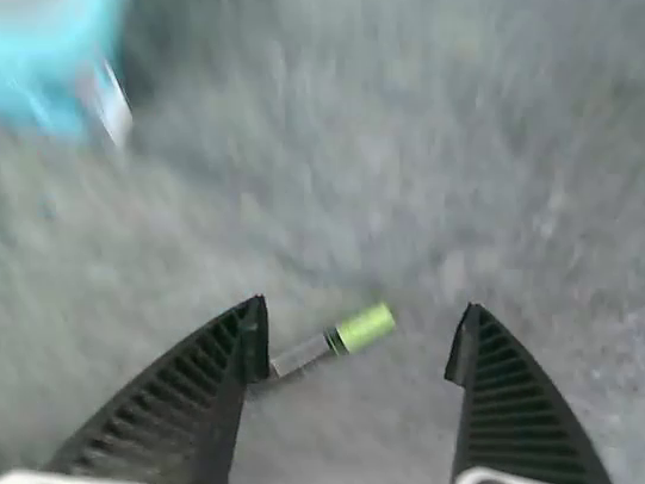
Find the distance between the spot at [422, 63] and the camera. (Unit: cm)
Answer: About 23.1 centimeters
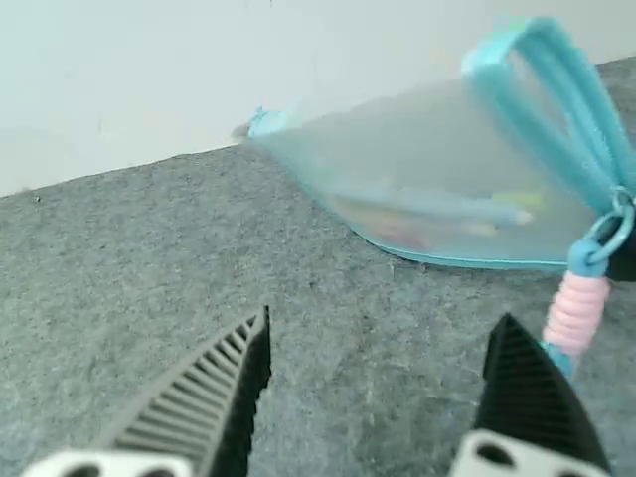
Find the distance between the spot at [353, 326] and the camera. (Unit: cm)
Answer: About 29.5 centimeters
